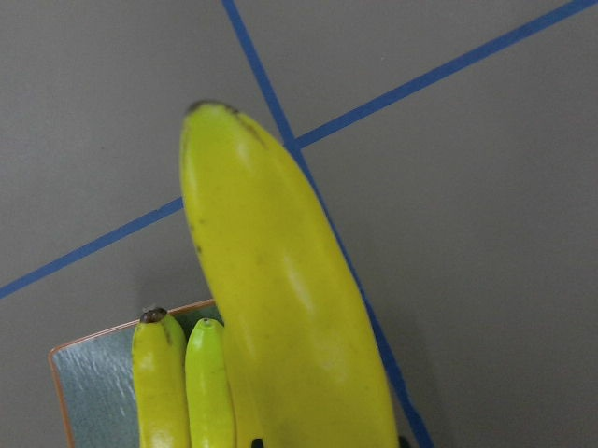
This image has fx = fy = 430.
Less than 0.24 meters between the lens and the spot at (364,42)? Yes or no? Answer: No.
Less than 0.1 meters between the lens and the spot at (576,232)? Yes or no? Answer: No.
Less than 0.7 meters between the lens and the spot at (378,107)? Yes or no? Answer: Yes.
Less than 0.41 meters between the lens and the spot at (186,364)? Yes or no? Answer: Yes.
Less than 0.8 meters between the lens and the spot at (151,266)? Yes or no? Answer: Yes.
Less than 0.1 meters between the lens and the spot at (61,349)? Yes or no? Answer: No.
